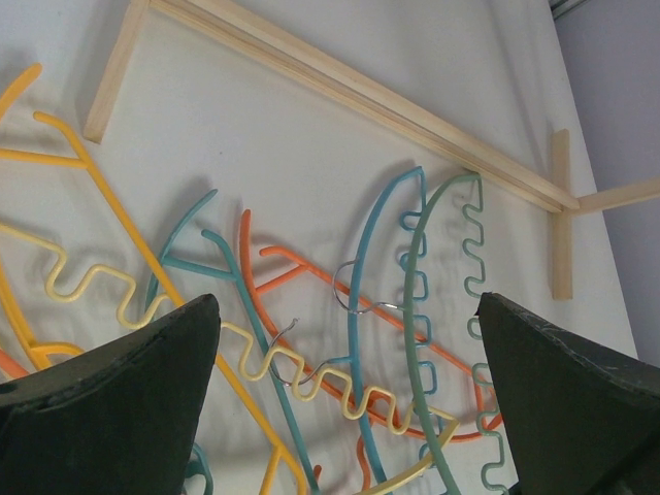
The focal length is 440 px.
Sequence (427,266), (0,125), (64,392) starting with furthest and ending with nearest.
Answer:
(427,266) > (0,125) > (64,392)

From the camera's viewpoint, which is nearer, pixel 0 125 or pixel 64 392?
pixel 64 392

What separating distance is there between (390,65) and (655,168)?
51.0 cm

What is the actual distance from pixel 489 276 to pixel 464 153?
15.7 cm

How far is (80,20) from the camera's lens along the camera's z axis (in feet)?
1.15

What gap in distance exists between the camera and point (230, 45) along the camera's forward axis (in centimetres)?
41.0

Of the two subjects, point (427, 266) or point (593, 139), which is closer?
point (427, 266)

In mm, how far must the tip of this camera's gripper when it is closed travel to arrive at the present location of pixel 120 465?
81

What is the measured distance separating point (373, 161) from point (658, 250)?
568mm

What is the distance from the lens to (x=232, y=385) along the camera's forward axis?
1.096 feet

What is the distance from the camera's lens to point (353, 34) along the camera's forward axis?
0.50m

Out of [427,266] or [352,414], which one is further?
[427,266]

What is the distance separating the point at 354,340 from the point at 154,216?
19.9cm

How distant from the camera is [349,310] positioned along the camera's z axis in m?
0.41

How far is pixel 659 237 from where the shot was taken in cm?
71.1

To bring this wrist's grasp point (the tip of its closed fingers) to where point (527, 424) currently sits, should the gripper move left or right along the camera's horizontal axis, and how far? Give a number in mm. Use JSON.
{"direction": "right", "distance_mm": 42}

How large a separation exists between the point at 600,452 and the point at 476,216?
1.664ft

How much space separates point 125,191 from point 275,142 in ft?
0.46

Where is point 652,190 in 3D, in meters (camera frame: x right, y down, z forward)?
(0.403, -0.071, 0.528)

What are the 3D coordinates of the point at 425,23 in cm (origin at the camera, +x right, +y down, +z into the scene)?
(12.5, -29.2, 57.0)

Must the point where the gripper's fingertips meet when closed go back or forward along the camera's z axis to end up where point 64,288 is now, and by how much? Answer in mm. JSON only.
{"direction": "forward", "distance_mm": 163}

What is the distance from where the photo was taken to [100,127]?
0.34m

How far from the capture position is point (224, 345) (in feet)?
1.18

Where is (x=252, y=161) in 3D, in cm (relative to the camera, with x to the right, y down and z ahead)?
(-6.9, -7.8, 40.4)

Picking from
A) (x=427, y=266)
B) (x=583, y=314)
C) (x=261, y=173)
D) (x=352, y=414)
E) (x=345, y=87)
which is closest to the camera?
(x=352, y=414)

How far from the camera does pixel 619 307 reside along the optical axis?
713mm

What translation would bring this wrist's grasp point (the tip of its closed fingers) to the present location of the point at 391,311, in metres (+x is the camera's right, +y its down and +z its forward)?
(0.058, 0.049, 0.308)
